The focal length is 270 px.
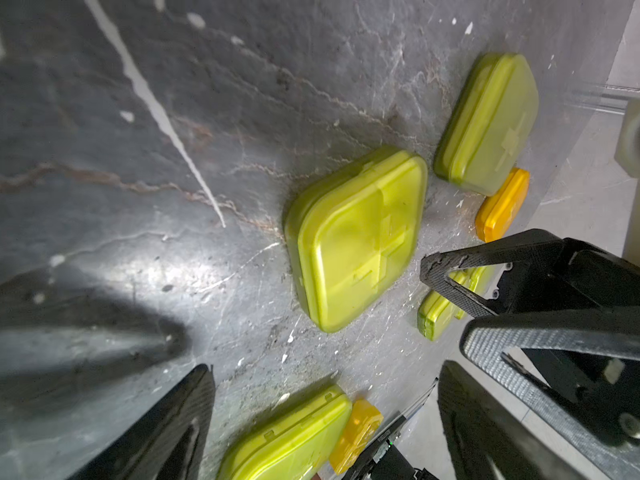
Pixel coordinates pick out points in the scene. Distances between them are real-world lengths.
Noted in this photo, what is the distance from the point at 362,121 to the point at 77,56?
0.09 m

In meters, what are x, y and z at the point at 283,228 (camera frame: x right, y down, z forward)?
(-0.014, -0.004, 0.104)

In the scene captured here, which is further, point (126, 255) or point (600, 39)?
point (600, 39)

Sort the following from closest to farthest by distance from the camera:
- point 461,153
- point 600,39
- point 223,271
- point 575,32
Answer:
point 223,271, point 461,153, point 575,32, point 600,39

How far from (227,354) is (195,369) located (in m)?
0.03

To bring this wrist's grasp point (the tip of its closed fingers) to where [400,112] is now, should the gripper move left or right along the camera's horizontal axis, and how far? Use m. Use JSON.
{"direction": "right", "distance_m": 0.034}

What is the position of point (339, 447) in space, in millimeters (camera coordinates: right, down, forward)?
(18, 186, 265)

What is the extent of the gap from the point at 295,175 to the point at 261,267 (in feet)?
0.12

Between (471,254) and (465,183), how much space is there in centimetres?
4.0

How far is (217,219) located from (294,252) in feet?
0.10

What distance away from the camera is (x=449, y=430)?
3.45 inches

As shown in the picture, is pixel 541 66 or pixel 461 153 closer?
pixel 461 153

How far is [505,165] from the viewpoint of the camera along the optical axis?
7.28 inches

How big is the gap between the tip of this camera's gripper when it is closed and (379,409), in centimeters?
34.3

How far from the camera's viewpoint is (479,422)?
7.1cm

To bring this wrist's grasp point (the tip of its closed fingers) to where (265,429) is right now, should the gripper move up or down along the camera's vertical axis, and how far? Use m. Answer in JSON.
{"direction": "down", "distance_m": 0.055}

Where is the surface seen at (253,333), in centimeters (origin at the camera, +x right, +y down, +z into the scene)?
(-2.9, 3.8, 12.0)

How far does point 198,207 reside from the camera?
3.07 inches

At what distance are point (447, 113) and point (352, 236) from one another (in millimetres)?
98

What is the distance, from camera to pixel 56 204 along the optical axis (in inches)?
2.27

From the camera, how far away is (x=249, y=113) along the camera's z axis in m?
0.07

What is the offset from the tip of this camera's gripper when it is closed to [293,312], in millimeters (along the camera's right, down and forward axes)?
(-15, -14, 36)

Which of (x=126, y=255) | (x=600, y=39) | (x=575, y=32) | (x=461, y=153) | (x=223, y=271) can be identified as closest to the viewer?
(x=126, y=255)

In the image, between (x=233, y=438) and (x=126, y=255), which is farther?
(x=233, y=438)

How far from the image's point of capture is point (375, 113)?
0.11 m

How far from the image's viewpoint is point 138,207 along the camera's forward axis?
0.222 feet

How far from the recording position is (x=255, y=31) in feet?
0.22
